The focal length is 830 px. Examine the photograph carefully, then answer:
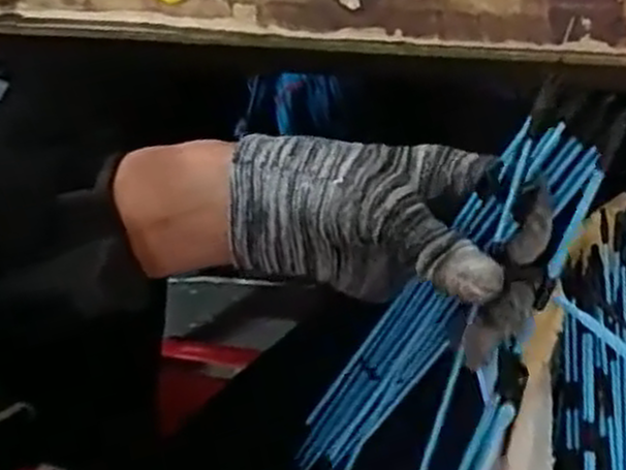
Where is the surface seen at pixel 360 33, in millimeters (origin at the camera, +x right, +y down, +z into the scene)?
(25, -106, 433)

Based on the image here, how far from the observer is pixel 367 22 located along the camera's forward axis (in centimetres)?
43.3

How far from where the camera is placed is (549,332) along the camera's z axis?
436mm

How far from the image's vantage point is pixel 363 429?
0.447 meters

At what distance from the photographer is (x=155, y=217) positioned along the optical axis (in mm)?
376

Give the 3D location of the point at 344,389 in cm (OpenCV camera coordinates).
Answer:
(1.7, 7.8, 42.8)

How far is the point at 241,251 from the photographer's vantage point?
36.0 cm

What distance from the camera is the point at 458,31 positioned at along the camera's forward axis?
42.3 cm

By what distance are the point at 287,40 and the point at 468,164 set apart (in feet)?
0.478

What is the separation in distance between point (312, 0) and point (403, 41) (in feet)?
0.176

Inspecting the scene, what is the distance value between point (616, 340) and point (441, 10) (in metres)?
0.197

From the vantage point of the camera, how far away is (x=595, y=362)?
17.28 inches

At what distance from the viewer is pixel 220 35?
1.495ft

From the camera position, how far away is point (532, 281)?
0.319 meters

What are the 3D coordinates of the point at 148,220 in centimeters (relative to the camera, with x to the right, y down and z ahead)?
(-6.9, -0.7, 37.7)
